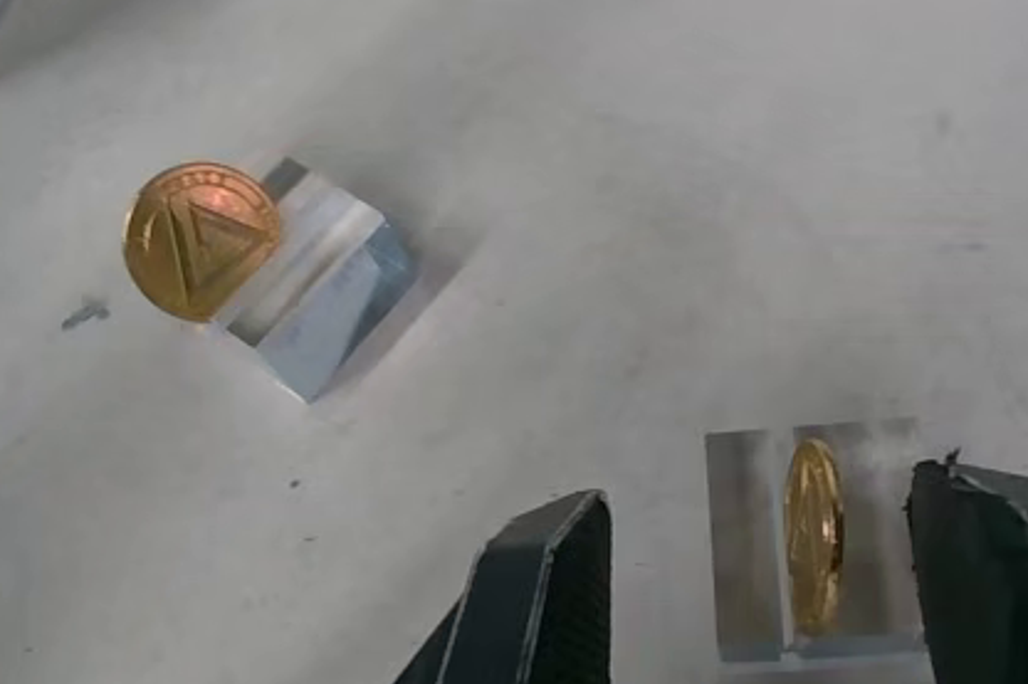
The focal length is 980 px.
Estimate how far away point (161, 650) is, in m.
0.135
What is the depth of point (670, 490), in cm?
13.8
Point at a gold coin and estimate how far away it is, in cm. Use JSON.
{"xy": [206, 223], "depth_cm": 14.1}
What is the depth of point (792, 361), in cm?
14.5
